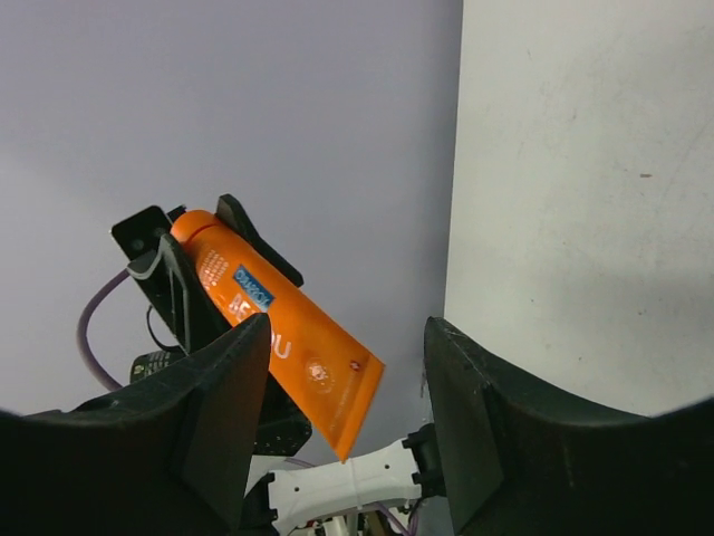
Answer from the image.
Tell the distance of the fingers tips to the orange toothpaste tube seen at [328, 373]. (in metres) Number only. 0.022
